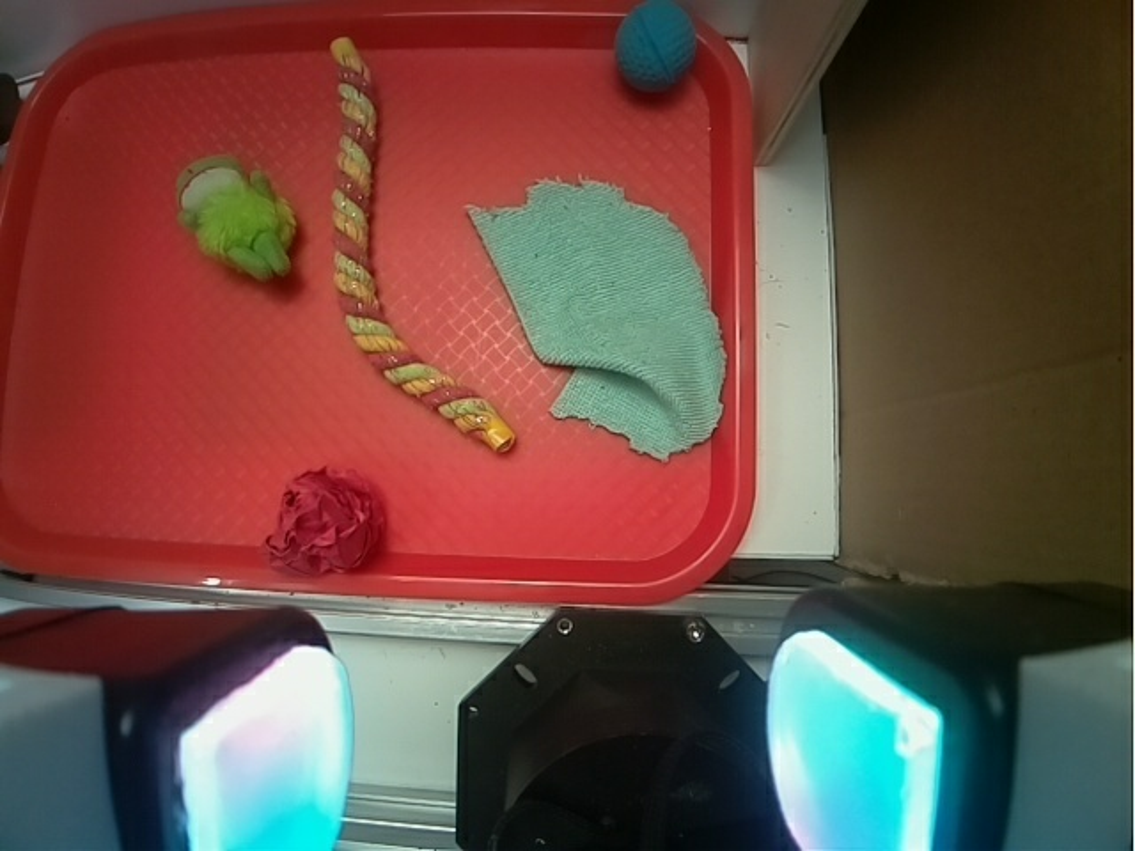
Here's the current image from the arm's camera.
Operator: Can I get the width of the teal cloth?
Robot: 9.1 cm
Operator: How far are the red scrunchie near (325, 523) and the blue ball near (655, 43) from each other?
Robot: 27.5 cm
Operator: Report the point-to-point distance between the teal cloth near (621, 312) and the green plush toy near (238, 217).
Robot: 18.7 cm
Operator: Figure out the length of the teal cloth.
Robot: 14.8 cm
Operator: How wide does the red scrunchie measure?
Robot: 4.6 cm
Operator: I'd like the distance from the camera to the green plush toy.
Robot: 26.7 cm
